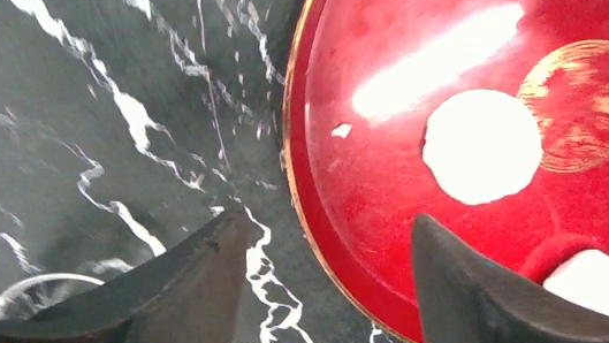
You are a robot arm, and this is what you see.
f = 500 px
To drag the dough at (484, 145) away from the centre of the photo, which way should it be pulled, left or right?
right
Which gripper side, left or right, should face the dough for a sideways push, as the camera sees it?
right
